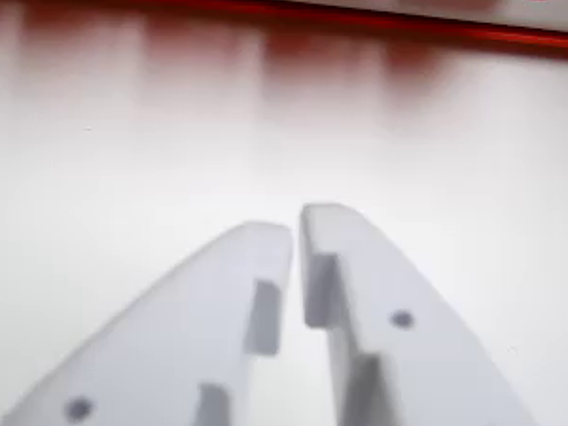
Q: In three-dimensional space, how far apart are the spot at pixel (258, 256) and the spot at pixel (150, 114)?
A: 3.2 inches
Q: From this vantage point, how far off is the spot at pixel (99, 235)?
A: 6.0 inches
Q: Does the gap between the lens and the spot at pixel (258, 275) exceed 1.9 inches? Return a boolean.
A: true
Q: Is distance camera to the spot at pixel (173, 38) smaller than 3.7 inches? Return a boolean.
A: false
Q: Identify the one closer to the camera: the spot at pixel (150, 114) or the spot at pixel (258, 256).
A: the spot at pixel (258, 256)
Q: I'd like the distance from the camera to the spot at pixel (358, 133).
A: 6.6 inches
